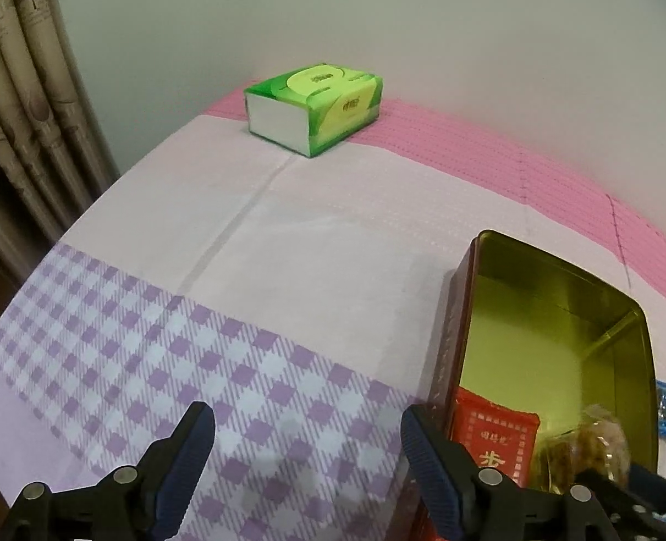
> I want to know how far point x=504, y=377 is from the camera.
About 20.5 cm from the camera.
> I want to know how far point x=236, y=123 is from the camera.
About 38.5 cm from the camera.
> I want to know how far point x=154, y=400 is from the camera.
About 17.9 cm from the camera.
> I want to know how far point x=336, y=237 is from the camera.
About 27.0 cm from the camera.
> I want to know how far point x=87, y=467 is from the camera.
About 14.5 cm from the camera.
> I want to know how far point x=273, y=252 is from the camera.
About 25.6 cm from the camera.
